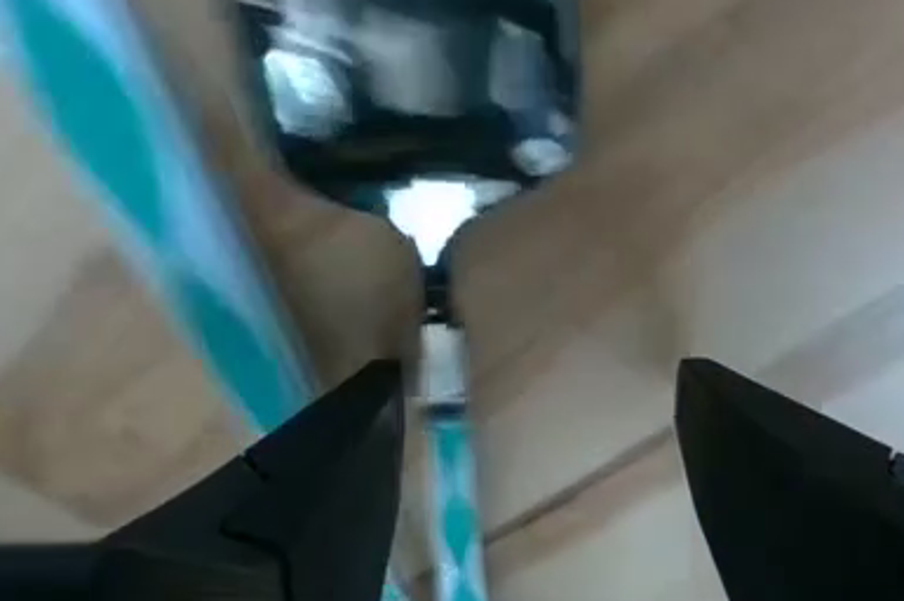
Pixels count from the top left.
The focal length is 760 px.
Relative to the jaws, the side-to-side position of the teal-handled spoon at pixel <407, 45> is 17mm left.
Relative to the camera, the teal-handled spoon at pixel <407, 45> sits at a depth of 79mm.
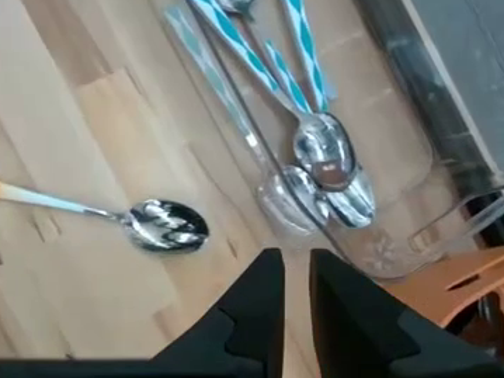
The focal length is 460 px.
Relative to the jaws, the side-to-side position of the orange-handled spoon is 129mm left.
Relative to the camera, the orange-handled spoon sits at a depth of 271mm.
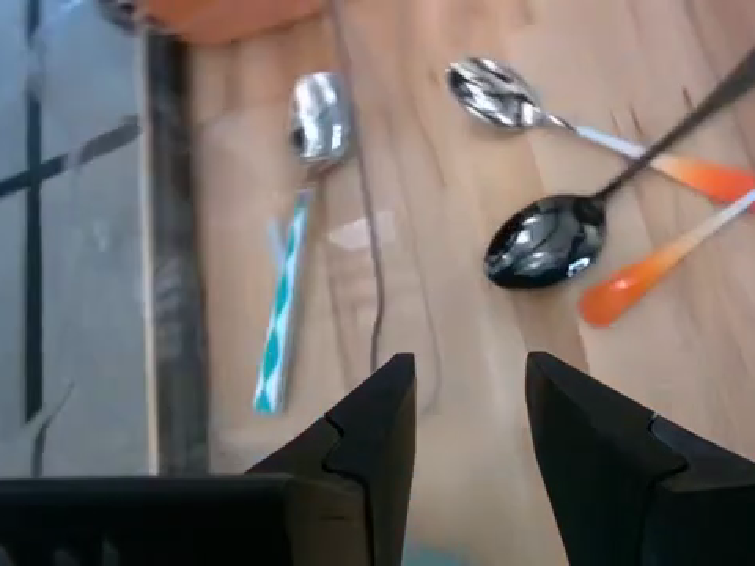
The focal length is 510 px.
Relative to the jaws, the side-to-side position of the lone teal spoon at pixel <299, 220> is 87mm left.
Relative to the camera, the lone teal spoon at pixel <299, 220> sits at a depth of 309mm.
